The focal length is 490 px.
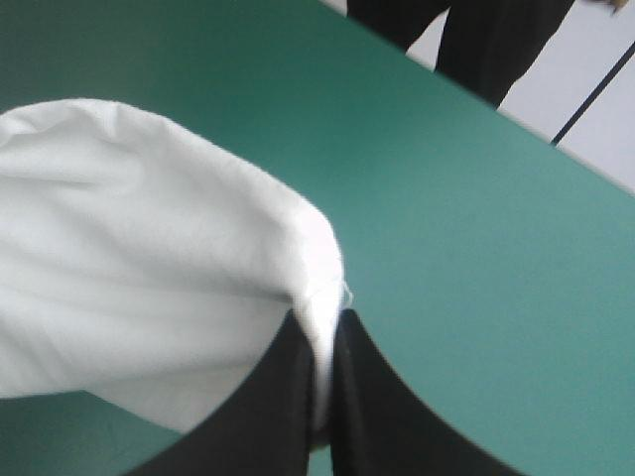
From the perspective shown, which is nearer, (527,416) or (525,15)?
(527,416)

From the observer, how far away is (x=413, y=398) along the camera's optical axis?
8.1cm

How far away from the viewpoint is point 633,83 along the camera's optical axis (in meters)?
1.684

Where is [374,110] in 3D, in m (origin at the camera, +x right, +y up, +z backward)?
(0.060, 0.109, -0.509)

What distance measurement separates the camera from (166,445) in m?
0.380

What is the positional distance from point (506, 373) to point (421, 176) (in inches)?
7.86

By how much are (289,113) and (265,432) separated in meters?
0.444

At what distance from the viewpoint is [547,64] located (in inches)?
64.73

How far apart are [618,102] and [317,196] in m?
1.596

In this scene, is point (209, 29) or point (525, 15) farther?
point (525, 15)

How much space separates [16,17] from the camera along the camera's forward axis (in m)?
0.476

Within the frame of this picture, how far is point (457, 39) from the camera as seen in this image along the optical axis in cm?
76.7

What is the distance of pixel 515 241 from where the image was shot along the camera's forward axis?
0.490 metres

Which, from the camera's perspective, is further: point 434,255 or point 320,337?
point 434,255

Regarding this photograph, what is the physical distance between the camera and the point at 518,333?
459 millimetres

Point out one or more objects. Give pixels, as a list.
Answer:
- T-shirt [139, 257]

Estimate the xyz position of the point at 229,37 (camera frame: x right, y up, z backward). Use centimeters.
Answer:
(-9.0, 18.4, -51.0)

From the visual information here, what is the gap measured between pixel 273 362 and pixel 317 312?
23 millimetres
